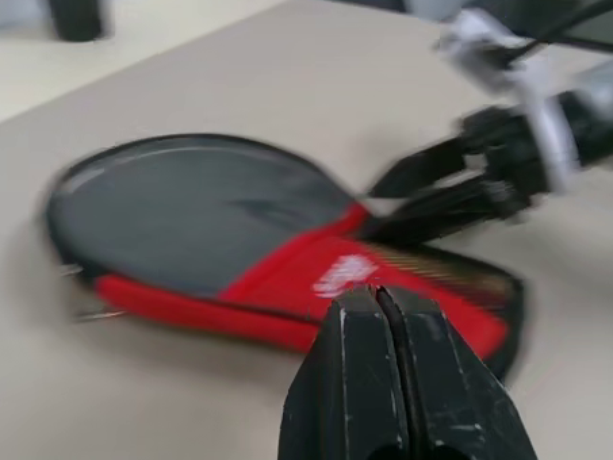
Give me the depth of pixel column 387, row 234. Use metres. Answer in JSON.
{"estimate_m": 0.313}
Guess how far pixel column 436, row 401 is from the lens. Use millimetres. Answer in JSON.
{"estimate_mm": 62}
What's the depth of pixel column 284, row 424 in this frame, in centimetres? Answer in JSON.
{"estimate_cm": 7.1}
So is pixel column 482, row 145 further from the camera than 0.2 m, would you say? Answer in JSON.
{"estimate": true}
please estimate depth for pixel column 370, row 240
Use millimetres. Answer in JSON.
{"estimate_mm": 314}
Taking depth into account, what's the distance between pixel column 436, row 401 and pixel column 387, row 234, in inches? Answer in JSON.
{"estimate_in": 10.0}
